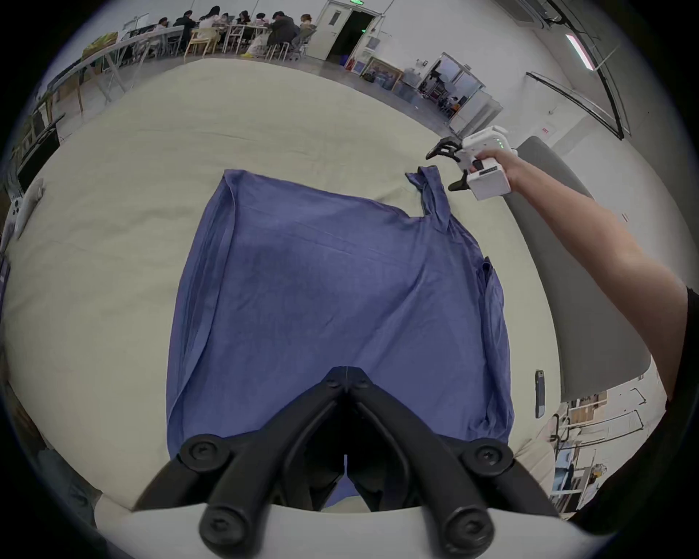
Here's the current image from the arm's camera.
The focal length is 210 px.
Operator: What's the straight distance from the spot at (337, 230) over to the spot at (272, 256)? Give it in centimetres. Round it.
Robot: About 10 cm
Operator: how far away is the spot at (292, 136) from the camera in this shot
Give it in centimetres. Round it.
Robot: About 34 cm
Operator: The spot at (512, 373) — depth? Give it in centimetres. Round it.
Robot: About 35 cm
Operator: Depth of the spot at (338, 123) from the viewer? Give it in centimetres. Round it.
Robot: About 46 cm
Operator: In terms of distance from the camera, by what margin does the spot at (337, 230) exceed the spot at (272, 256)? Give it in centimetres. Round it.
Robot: About 6 cm
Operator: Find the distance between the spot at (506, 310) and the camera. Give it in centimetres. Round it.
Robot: About 42 cm
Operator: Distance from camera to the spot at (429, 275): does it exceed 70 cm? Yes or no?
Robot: No
